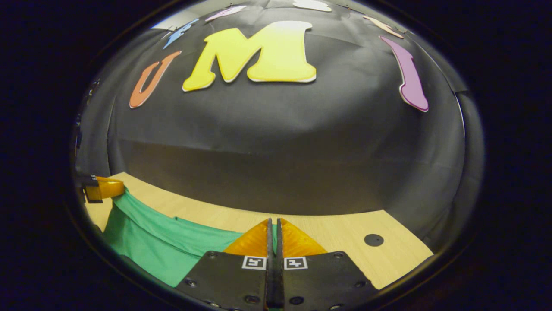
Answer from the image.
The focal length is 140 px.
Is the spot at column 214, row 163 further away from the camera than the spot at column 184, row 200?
no

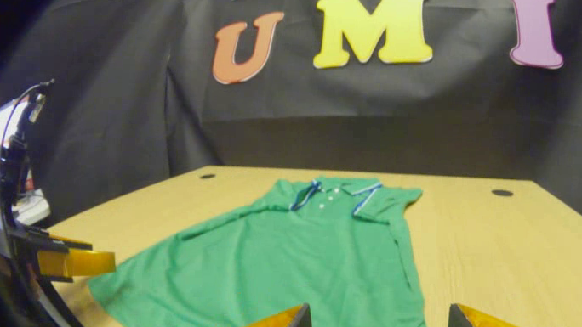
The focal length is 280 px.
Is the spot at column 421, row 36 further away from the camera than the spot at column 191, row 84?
no

